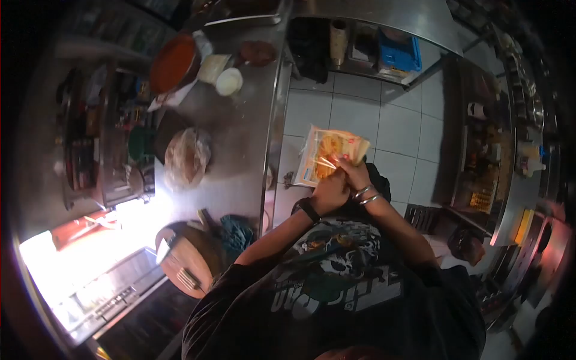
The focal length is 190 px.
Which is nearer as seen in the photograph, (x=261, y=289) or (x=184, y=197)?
(x=261, y=289)

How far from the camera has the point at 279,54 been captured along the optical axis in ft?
1.754

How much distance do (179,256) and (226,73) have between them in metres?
0.772

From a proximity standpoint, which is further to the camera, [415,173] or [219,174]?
[415,173]

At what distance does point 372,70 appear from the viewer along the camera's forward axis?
107.0 cm

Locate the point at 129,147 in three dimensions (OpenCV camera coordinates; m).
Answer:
(-1.662, -0.343, 1.278)

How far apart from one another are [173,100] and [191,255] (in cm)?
63.4

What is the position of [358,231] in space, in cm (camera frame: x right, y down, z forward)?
(13.9, 10.9, 37.2)

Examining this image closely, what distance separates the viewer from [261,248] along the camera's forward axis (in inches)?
16.69

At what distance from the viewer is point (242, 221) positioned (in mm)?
651

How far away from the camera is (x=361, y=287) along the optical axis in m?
0.225

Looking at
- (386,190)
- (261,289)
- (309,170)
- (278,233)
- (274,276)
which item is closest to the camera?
(261,289)

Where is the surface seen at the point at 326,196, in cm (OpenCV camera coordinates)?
(7.6, 3.7, 43.6)

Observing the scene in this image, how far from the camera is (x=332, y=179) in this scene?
0.451m

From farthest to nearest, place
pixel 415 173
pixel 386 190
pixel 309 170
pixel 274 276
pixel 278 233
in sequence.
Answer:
1. pixel 415 173
2. pixel 386 190
3. pixel 309 170
4. pixel 278 233
5. pixel 274 276

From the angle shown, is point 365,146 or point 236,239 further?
point 236,239

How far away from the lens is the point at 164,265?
2.307 ft

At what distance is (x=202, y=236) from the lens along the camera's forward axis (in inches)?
27.72

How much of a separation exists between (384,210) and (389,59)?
44.28 inches

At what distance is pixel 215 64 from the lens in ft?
1.768

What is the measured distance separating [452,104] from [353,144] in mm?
1319

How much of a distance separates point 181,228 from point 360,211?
0.697 metres

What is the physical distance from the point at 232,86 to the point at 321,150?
0.367m
